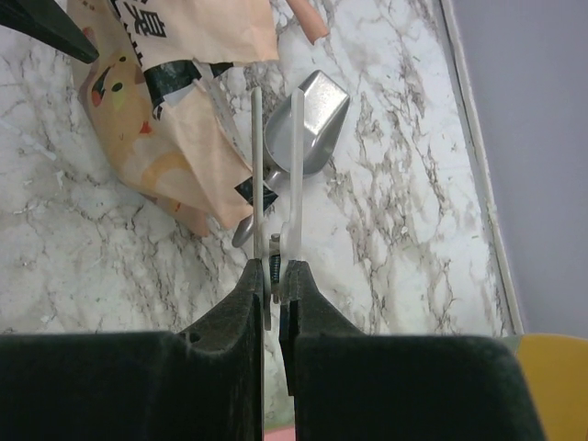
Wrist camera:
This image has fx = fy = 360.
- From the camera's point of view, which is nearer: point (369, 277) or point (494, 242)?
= point (369, 277)
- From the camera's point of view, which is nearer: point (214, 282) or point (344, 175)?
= point (214, 282)
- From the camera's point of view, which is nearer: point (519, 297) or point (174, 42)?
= point (174, 42)
